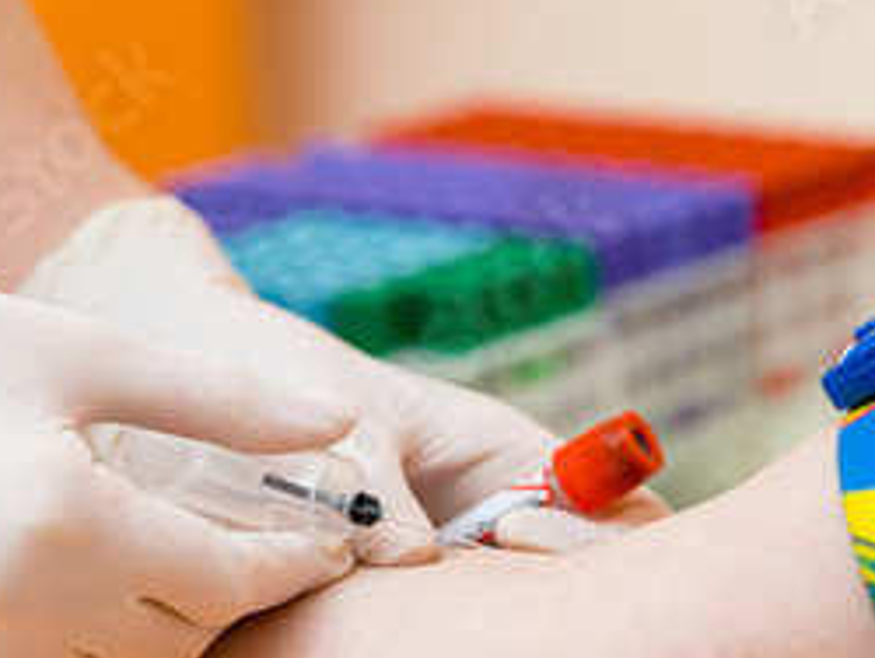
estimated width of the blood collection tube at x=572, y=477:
1.8 centimeters.
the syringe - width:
1.7 centimeters.
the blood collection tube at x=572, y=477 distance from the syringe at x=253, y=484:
8.7 centimeters.
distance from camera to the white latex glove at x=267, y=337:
85.0 centimeters.
